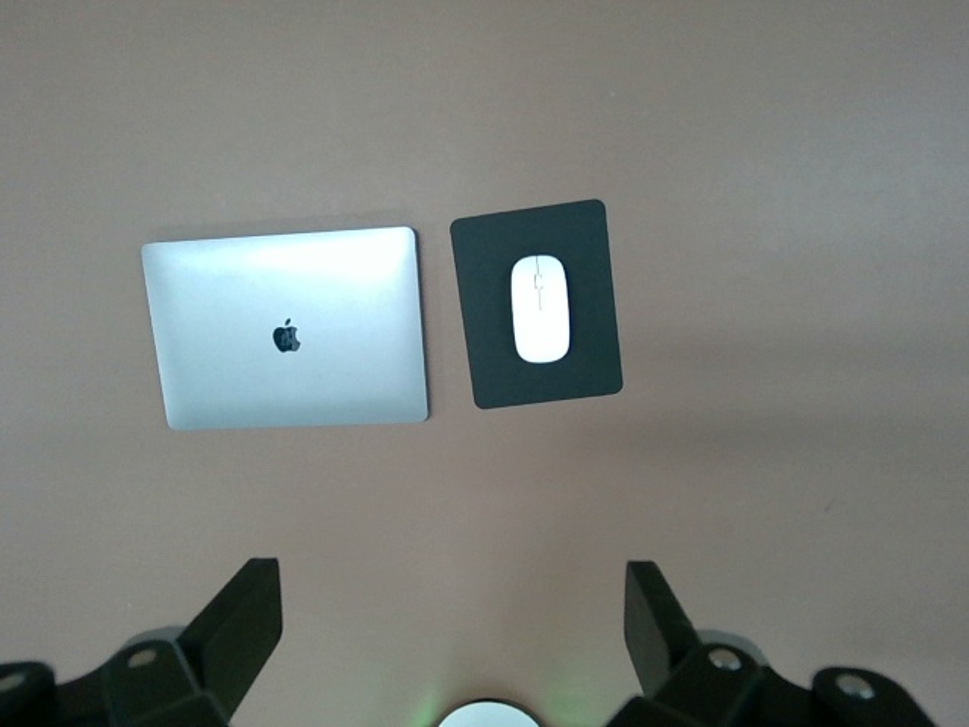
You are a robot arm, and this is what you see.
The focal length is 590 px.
| length of the white mouse @ 539,291 | 4.4 inches. |
| the silver laptop @ 280,329 tip-to-tip length | 12.0 inches. |
| width across the silver laptop @ 280,329 | 8.4 inches. |
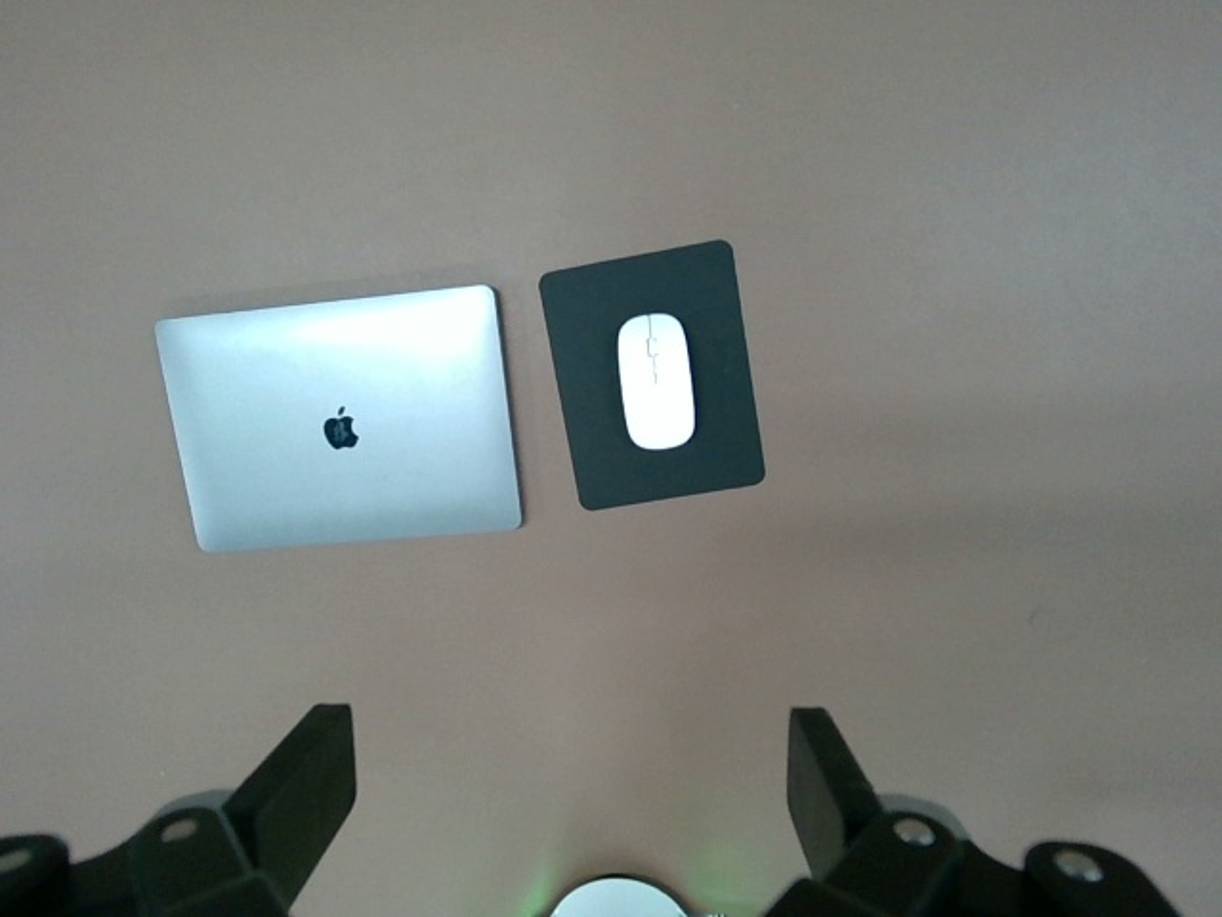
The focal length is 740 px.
| length of the mouse @ 655,363 | 4.5 inches. |
| width across the mouse @ 655,363 | 2.3 inches. |
